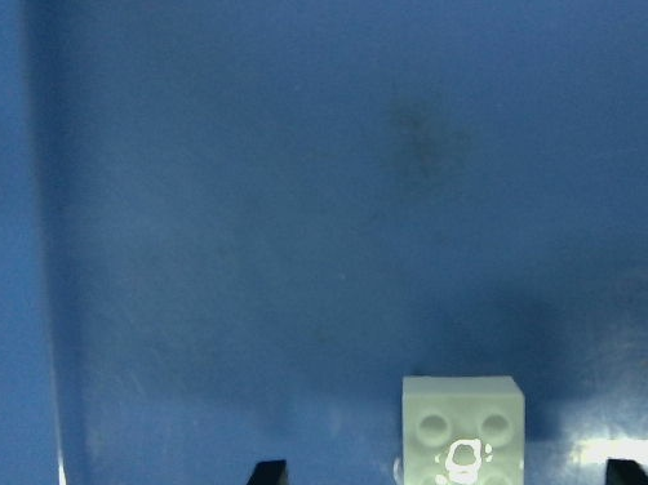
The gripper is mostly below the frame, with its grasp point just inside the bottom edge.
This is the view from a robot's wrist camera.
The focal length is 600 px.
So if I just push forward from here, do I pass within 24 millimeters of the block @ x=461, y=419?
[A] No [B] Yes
B
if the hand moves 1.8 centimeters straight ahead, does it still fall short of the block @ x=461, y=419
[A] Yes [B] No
B
